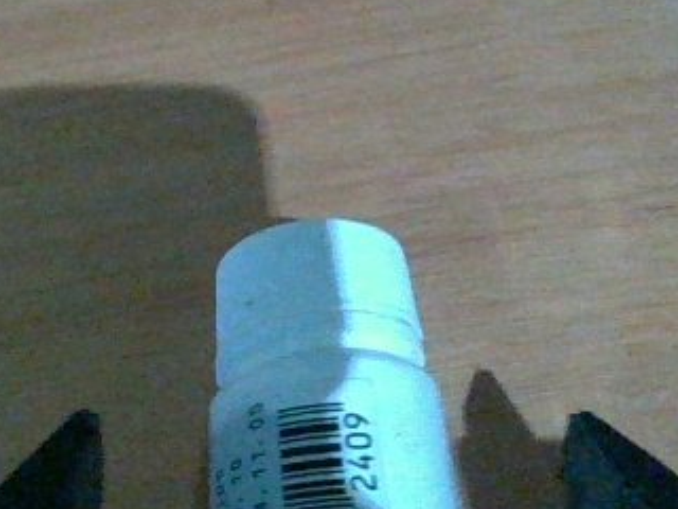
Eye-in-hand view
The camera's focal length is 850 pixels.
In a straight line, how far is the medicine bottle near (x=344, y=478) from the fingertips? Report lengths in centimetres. Around 0.8 cm to the medicine bottle near (x=344, y=478).
